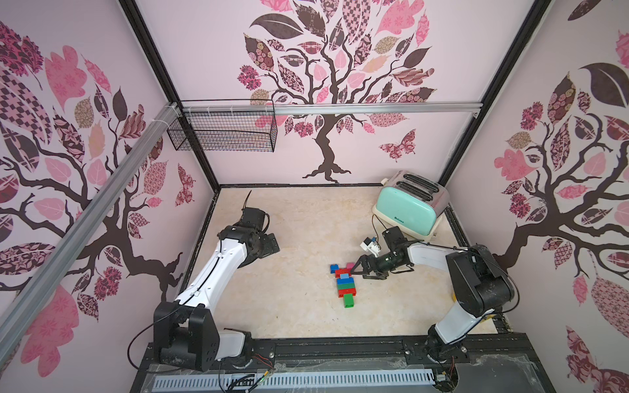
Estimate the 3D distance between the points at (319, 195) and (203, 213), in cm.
57.5
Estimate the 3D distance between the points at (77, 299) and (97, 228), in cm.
16.9
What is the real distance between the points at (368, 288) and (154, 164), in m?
0.877
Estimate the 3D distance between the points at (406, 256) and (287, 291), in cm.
45.8
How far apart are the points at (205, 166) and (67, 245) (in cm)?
68.2
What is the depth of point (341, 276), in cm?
89.2
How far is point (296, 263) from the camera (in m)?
0.962
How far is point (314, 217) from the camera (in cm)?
111.3
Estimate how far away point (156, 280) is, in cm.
82.5
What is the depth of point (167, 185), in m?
0.857
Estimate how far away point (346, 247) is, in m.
1.014
